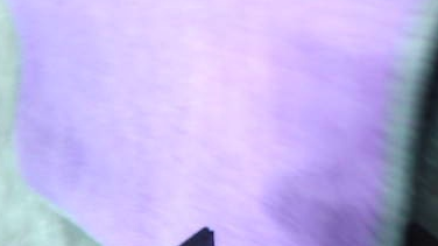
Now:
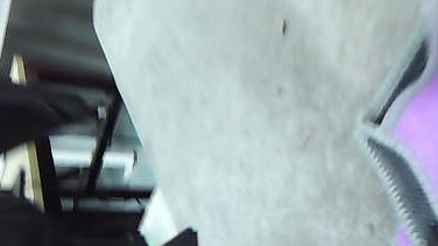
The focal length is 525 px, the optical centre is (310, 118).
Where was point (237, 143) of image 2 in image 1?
out of view
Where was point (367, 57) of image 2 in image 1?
[6, 65]
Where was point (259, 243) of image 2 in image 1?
out of view
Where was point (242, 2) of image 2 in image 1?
out of view
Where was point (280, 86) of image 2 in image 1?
out of view
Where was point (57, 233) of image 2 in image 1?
out of view
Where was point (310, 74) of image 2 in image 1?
out of view
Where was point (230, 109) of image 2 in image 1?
out of view
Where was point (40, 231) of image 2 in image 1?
out of view
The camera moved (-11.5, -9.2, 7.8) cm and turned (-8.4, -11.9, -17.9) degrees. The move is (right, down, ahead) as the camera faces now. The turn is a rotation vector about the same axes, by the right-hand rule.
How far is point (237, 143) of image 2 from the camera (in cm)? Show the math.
Match in image 1: out of view, so can't triangulate
Estimated depth ≈ 34.9 cm
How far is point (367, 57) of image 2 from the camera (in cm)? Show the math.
Match in image 1: (6, 65)
Lens distortion: small
Corrected for the turn = (6, 65) rotated by (8.4, 11.9, 17.9) degrees = (168, -76)
Shift in x = 168 − 367 = -199 px
Pixels from centre = 168 − 310 = -142 px
Depth = (focal length × move right − pixels from centre × move ahead) ÷ shift = (525 × (-11.5) − (-142) × 7.8) ÷ (-199) = (-6037.5 − (-1107.6)) ÷ (-199) = -4929.9 ÷ (-199) = 24.8 cm
